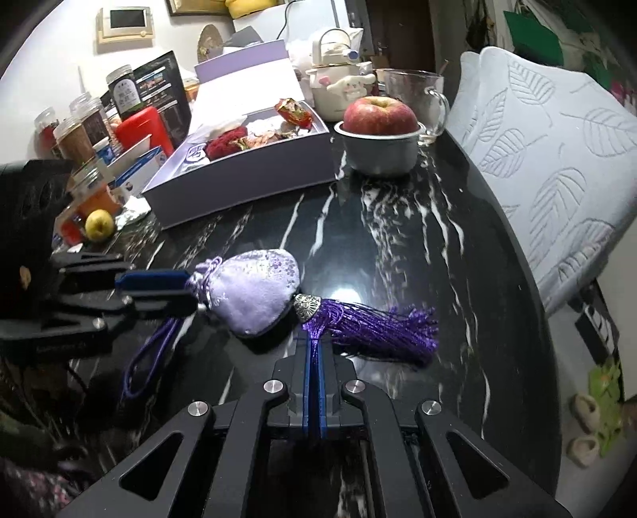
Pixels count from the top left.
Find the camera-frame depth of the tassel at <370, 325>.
0.125 m

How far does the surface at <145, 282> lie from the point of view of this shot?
0.151 m

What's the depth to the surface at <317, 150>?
0.228 m

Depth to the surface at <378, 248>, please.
0.183 m

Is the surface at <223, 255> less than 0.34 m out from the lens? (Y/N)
Y

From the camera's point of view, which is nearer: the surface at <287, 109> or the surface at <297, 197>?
the surface at <297, 197>

